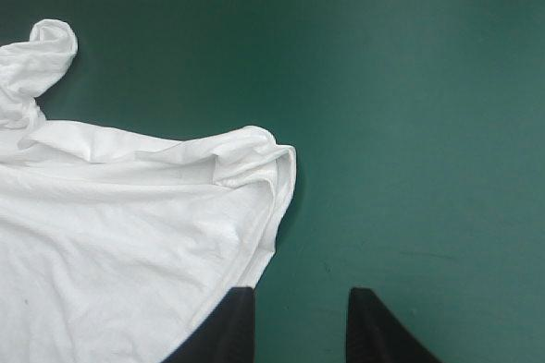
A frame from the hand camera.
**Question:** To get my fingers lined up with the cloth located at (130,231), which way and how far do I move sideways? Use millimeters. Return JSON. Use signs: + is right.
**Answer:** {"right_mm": -157}

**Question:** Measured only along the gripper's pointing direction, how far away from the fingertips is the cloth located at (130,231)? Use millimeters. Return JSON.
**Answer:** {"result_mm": 292}

